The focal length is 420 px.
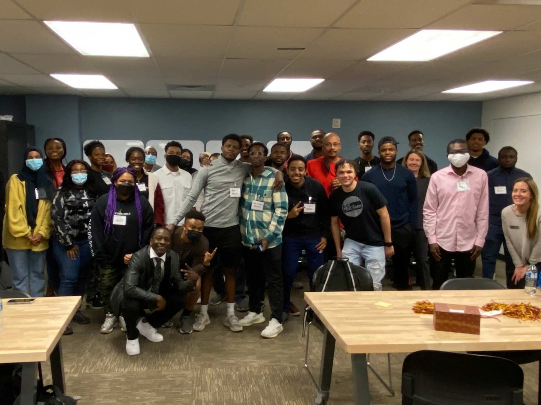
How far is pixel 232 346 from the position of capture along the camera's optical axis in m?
3.44

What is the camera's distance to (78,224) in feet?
11.6

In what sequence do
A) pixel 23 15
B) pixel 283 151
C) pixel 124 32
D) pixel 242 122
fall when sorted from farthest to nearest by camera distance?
pixel 242 122
pixel 283 151
pixel 124 32
pixel 23 15

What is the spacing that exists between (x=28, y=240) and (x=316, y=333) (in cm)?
261

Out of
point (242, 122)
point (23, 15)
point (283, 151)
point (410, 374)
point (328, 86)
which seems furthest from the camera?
point (242, 122)

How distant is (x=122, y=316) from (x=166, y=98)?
15.9ft

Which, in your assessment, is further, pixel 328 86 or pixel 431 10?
pixel 328 86

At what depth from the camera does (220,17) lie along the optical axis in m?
3.00

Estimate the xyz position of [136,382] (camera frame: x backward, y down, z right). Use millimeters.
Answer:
(-2830, 1230, -911)

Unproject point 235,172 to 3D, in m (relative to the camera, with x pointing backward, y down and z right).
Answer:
(-3.58, -0.25, -0.30)

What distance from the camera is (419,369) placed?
5.82 feet

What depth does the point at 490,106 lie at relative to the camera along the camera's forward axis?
26.5 ft

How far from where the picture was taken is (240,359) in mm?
3240

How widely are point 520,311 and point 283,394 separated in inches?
57.8

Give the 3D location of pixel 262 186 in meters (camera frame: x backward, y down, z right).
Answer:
(-3.54, -0.14, -0.07)

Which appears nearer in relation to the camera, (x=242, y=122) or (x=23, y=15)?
(x=23, y=15)

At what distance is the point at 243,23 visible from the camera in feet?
10.3

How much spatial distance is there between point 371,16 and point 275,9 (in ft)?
2.32

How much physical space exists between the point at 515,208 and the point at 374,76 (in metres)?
2.73

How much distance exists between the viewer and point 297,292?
16.1 ft

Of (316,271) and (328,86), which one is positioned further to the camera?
(328,86)

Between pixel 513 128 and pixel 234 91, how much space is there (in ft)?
15.8

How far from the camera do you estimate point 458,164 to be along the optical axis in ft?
12.0
